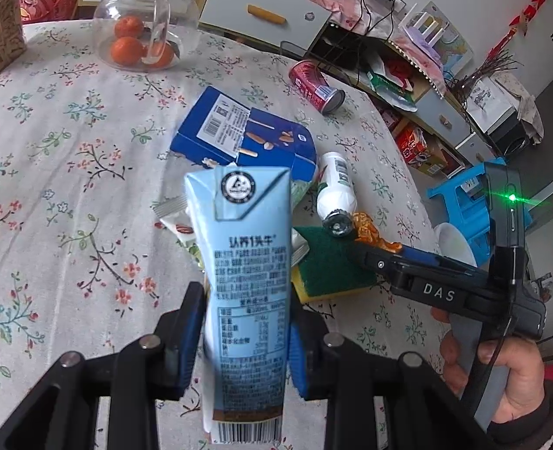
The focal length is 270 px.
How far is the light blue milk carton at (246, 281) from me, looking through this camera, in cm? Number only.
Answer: 8.8
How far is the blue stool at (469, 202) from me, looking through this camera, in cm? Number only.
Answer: 122.5
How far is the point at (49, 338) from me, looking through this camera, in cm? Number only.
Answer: 11.2
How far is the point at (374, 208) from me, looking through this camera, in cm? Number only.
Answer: 33.5
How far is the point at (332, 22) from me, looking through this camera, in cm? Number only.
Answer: 66.1
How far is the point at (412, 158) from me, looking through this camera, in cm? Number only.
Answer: 118.3
